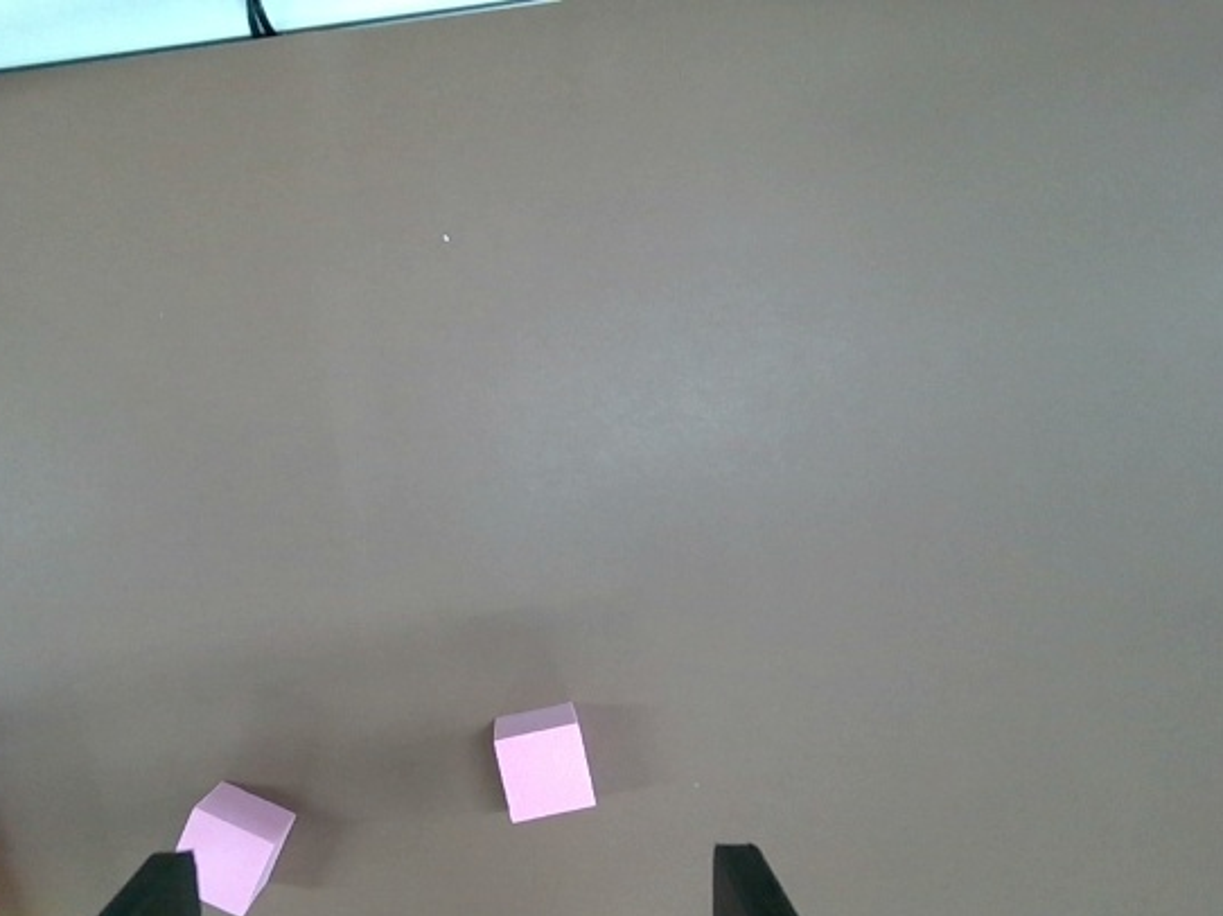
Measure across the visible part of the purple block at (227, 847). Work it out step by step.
True size ≈ 6.5 cm
Endpoints: (186, 829), (270, 867)
Apparent size = √((270 − 186)² + (867 − 829)²) = 92 px
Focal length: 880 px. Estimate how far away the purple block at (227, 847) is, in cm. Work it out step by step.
Depth = focal length × true size ÷ apparent size = 880 × 6.5 ÷ 92 = 62.2 cm
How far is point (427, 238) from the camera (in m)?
0.647
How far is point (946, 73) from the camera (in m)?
0.635
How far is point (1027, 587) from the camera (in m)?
0.653
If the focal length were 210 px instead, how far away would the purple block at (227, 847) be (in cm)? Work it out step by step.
Depth = focal length × true size ÷ apparent size = 210 × 6.5 ÷ 92 = 14.8 cm
